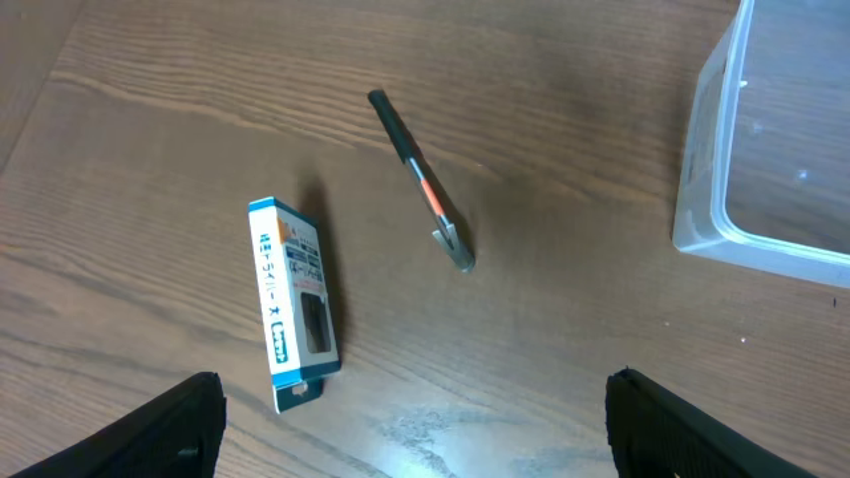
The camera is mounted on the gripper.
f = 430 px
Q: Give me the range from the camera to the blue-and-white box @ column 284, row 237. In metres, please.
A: 0.312 m
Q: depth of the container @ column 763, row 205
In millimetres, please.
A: 335 mm
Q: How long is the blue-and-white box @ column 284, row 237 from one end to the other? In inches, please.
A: 6.1 in
